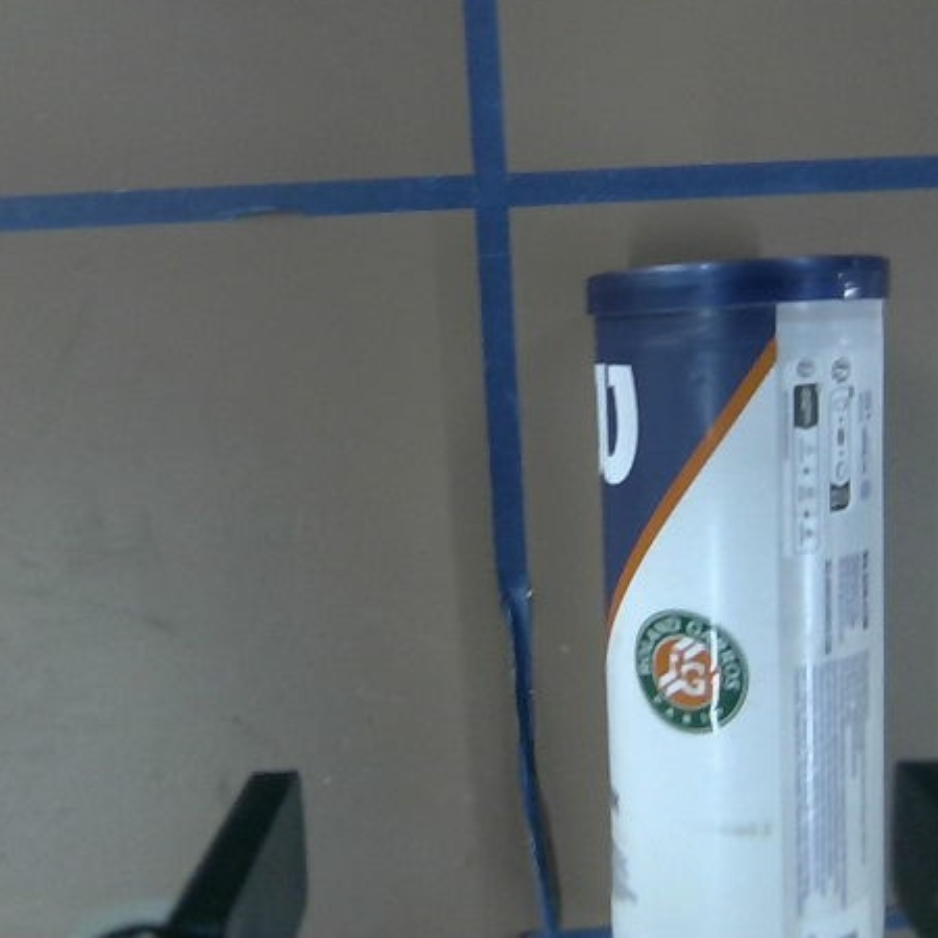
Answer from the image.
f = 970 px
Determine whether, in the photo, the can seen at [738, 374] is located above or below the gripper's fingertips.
The can seen at [738, 374] appears above the gripper's fingertips in the photo.
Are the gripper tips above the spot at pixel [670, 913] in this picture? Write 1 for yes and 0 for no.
1.
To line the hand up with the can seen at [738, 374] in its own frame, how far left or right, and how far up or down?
It's 38 mm to the right and 66 mm up in the gripper's frame.
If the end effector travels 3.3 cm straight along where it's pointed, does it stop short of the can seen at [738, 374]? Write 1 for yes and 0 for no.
1
